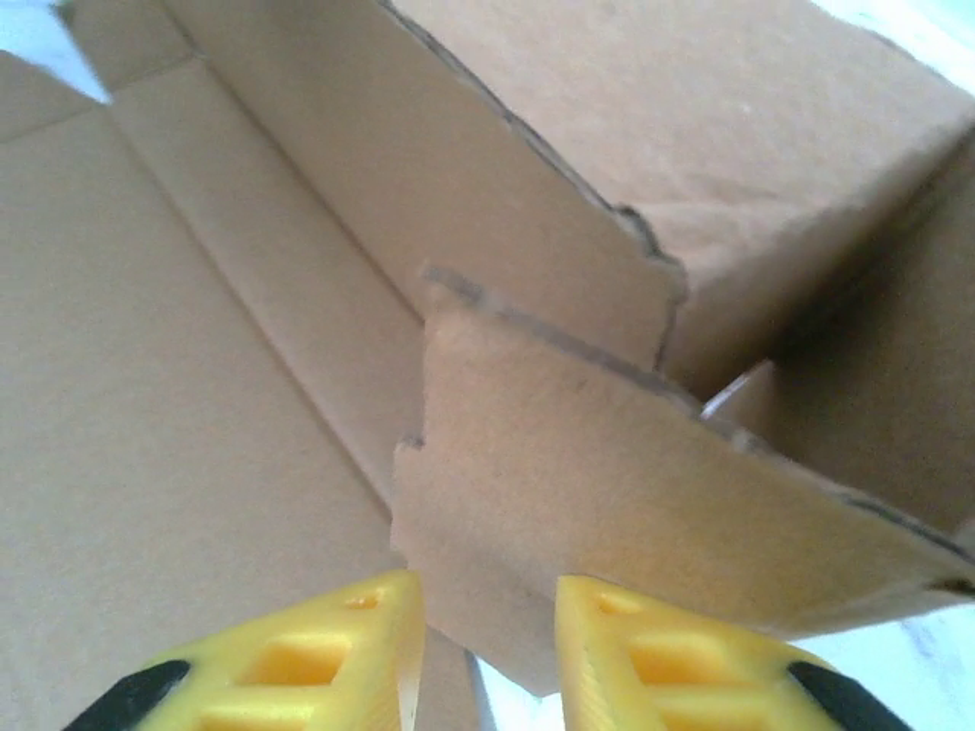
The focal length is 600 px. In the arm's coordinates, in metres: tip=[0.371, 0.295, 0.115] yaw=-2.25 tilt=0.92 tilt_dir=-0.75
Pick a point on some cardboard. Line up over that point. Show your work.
Cardboard: pixel (204, 414)
Going straight down, the gripper lands at: (462, 645)
Error right in the image ≈ -0.092 m
Error up in the image ≈ 0.073 m
Image right, in the arm's axes = (cos(yaw), sin(yaw)) = (cos(-2.25), sin(-2.25)) = (-0.628, -0.778)
Image up, in the arm's axes = (-sin(yaw), cos(yaw)) = (0.778, -0.628)
Move = error right × image right + error up × image up = -0.092 × (-0.628, -0.778) + 0.073 × (0.778, -0.628) = (0.115, 0.026) m
New position = tip + move = (0.371, 0.295) + (0.115, 0.026) = (0.486, 0.321) m
Length of the move = √(0.115² + 0.026²) = 0.118 m
Lined up already (within 0.02 m)? 0.118 ≥ 0.02, so no
